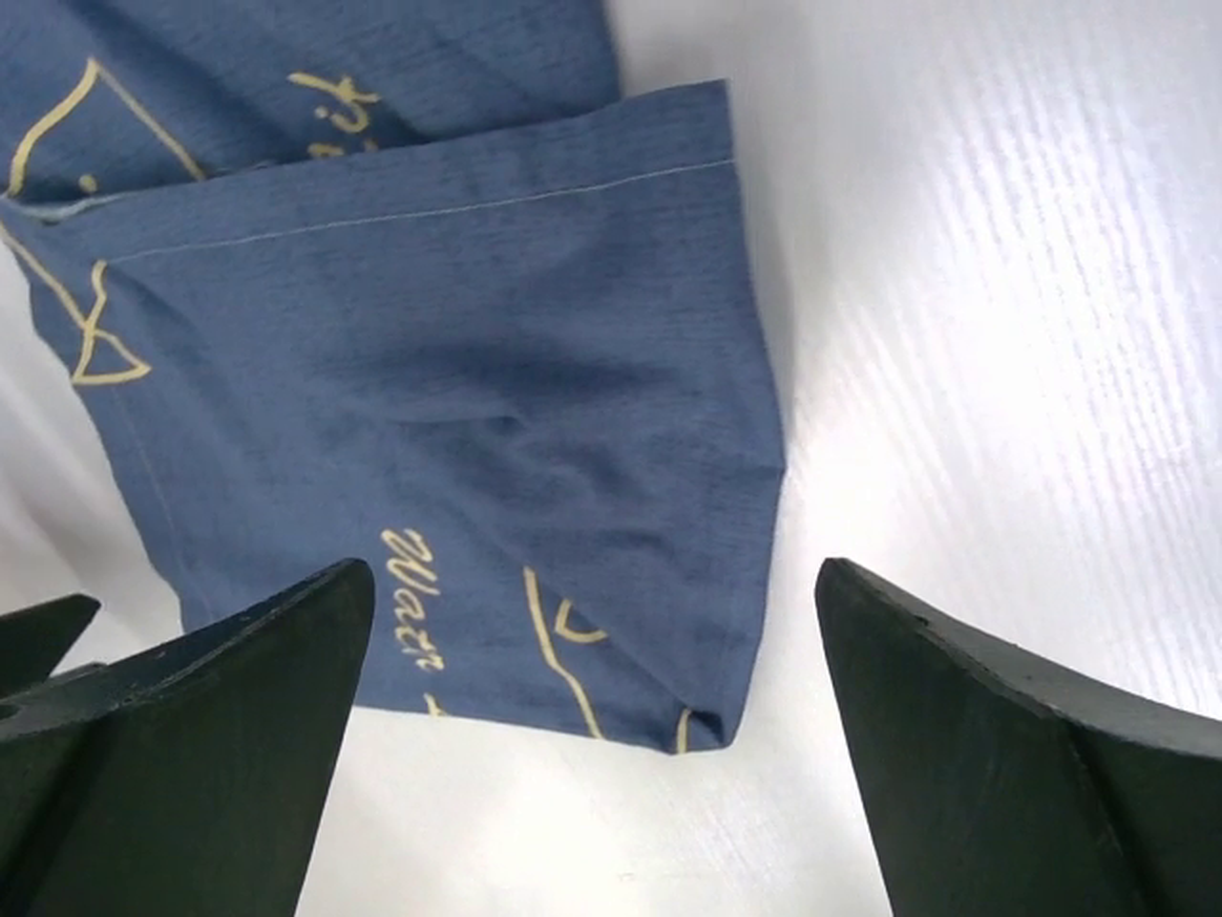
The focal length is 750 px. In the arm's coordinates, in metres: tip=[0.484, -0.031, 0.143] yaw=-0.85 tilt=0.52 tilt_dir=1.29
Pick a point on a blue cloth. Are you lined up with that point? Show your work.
Blue cloth: pixel (464, 363)
Going straight down, the gripper lands at: (697, 385)
Error right in the picture ≈ -0.086 m
Error up in the picture ≈ -0.002 m
Picture right, in the arm's axes = (cos(yaw), sin(yaw)) = (cos(-0.85), sin(-0.85)) = (0.660, -0.751)
Picture up, in the arm's axes = (-sin(yaw), cos(yaw)) = (0.751, 0.660)
Move = error right * picture right + error up * picture up = -0.086 * (0.660, -0.751) + (-0.002) * (0.751, 0.660) = (-0.058, 0.063) m
New position = tip + move = (0.484, -0.031) + (-0.058, 0.063) = (0.426, 0.032) m
Length of the move = sqrt((-0.058)^2 + 0.063^2) = 0.086 m
Lined up (within 0.02 m)? 0.086 >= 0.02, so no
